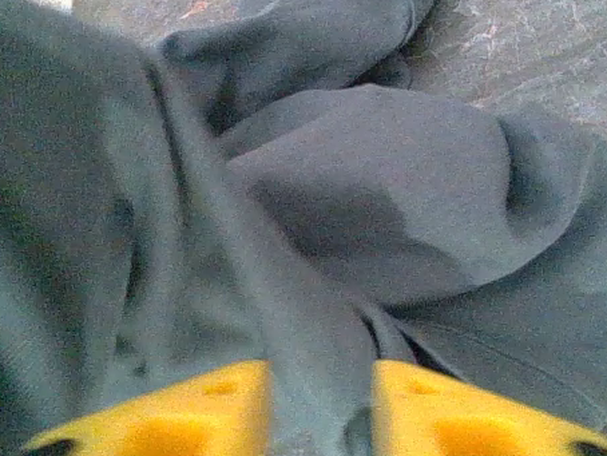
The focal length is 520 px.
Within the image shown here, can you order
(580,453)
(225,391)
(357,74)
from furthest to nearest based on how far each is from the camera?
(357,74), (225,391), (580,453)

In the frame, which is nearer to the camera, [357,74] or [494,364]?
[494,364]

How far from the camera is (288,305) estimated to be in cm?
14.8

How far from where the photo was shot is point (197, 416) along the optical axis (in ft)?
0.241

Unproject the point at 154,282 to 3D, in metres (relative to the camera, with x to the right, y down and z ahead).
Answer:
(-0.044, 0.016, 0.159)

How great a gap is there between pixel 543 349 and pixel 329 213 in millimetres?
99

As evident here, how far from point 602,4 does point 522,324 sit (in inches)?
5.50

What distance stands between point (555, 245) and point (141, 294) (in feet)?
0.511

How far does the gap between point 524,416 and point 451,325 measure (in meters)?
0.142

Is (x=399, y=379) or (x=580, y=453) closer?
(x=580, y=453)

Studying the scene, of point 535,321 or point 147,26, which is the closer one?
point 535,321

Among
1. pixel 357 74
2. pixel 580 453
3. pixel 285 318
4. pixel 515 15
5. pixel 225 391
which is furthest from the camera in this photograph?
pixel 357 74

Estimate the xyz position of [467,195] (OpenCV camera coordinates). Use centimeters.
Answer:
(6.2, -1.2, 19.4)

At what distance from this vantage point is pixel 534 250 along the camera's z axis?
19.5 centimetres

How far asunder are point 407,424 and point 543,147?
173mm

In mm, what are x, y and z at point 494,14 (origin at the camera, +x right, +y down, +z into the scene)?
(93, -104, 243)

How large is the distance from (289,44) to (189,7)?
204 millimetres

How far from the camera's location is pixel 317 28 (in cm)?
24.8

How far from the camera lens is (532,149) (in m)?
0.211

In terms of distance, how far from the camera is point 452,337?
0.206m

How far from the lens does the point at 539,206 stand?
203mm

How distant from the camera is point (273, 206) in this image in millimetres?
201

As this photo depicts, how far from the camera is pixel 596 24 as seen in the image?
0.212 m
